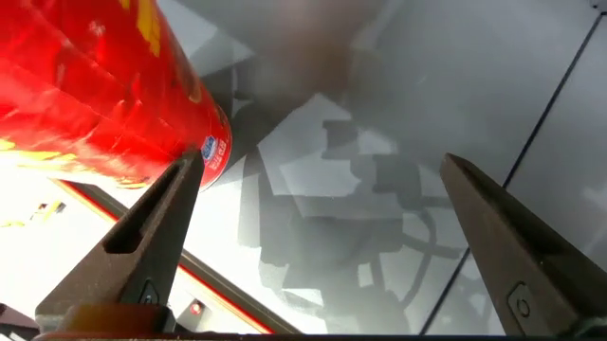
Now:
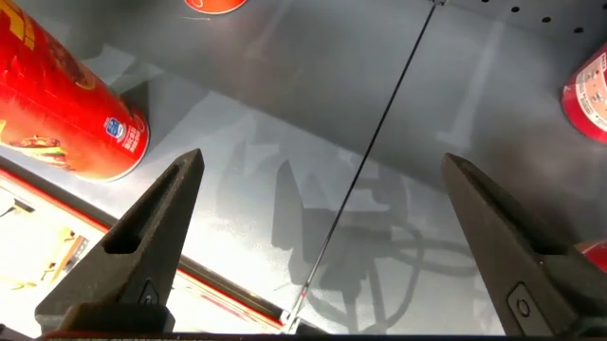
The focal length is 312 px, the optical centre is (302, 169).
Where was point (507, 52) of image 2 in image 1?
out of view
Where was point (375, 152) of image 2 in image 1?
hidden
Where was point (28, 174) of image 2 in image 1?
hidden
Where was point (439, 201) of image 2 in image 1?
hidden
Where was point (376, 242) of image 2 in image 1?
[478, 309]
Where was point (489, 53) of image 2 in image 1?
out of view
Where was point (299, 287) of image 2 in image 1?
out of view
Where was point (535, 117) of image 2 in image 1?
out of view
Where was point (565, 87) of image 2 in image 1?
out of view
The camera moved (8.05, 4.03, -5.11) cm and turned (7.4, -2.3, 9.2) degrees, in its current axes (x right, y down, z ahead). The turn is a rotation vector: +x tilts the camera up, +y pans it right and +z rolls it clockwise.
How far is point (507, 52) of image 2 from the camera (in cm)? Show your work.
Same point in image 1: out of view, so can't triangulate
Depth ~ 28.6 cm
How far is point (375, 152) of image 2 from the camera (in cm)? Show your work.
Same point in image 1: hidden, so can't triangulate
Depth ~ 25.7 cm
